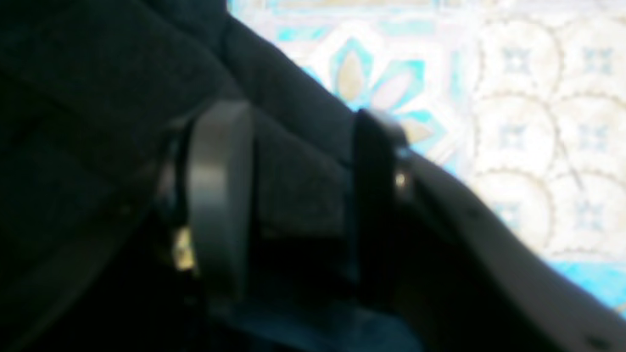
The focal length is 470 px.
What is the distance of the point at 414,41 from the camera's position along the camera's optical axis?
6.83 inches

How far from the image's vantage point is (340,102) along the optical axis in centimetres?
17.0

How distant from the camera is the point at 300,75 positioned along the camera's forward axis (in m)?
0.171

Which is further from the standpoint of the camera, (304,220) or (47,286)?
(304,220)

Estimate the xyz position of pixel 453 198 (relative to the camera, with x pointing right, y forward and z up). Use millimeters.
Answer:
(25, 84, -4)

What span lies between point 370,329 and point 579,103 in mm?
111

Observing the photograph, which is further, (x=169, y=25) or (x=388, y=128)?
(x=169, y=25)

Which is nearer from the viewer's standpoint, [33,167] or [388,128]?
[388,128]

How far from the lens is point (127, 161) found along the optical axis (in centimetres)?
15.5

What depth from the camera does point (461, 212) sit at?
0.080 meters

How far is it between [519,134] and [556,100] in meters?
0.018

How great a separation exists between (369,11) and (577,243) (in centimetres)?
11.2

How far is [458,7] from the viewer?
17.3cm

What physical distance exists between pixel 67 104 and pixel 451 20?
0.463 feet

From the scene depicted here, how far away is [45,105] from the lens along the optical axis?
157mm

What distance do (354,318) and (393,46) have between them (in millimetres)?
98

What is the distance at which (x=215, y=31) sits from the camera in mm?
159

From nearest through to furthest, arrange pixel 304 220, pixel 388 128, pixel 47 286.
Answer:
pixel 47 286 → pixel 388 128 → pixel 304 220

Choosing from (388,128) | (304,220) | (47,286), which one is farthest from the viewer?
(304,220)

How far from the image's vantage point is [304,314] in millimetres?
146

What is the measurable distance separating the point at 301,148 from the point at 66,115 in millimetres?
83

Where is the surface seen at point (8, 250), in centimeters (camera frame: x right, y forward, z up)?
(-10.4, 15.4, -2.5)

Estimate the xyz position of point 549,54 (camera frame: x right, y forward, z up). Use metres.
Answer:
(0.086, 0.172, 0.044)
